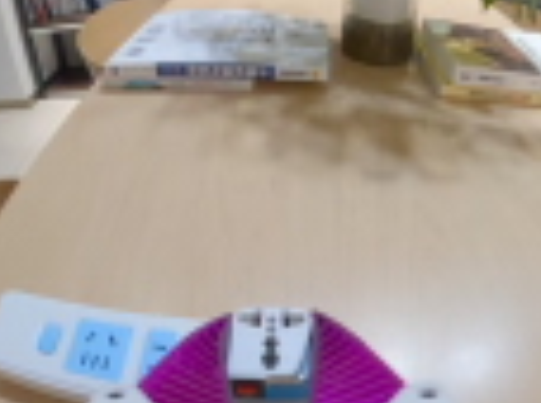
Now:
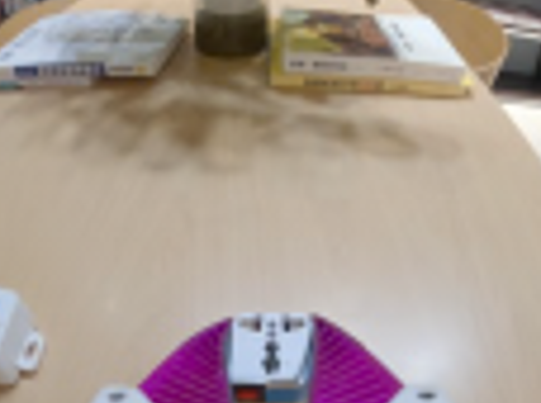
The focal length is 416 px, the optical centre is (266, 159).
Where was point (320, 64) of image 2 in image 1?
[483, 77]
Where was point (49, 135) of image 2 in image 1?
[231, 141]
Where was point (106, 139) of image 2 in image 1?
[306, 147]
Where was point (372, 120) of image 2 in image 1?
[533, 131]
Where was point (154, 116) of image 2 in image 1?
[344, 124]
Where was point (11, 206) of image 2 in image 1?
[224, 222]
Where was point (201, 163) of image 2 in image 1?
[418, 172]
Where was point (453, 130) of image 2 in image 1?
out of view
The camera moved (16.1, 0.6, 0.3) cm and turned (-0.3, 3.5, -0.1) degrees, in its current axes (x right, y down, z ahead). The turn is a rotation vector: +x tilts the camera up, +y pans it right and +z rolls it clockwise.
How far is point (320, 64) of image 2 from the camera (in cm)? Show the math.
Same point in image 1: (483, 77)
Lens distortion: too large to triangulate
Estimated depth ≈ 42.4 cm
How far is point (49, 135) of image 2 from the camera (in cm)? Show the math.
Same point in image 1: (231, 141)
Lens distortion: too large to triangulate
Estimated depth ≈ 37.5 cm
